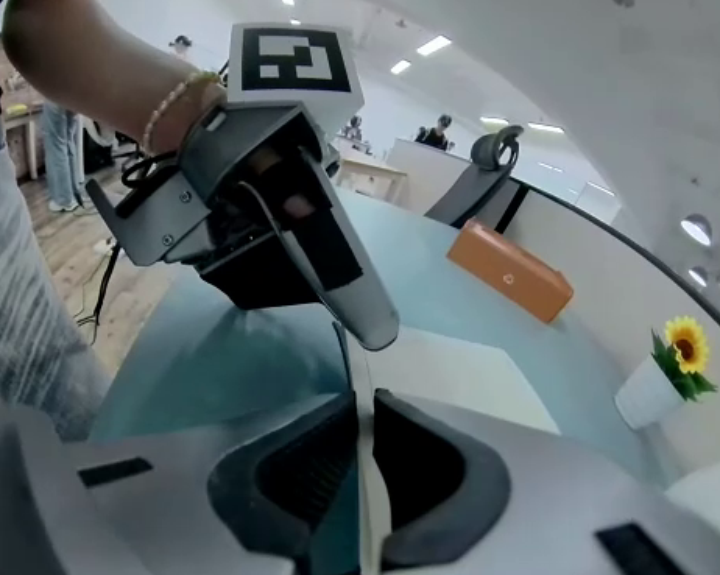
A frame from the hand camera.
How far into the scene is point (173,365), counting from the camera, in cm? Leave out the unit.
=> 12.2
Which sits closer to the camera, point (530,215) or the notebook at (451,374), in this frame?
=> notebook at (451,374)
Order point (558,179) and point (564,427) by distance to the camera: which is closest?
=> point (564,427)
What is the depth value of point (379,184), in cm? Leave out the unit.
=> 156.2
Find the depth of point (351,236). In cm, please. Leave out the unit.
=> 11.8
Tell me if point (153,332) is beyond 7cm from the camera.
=> Yes.
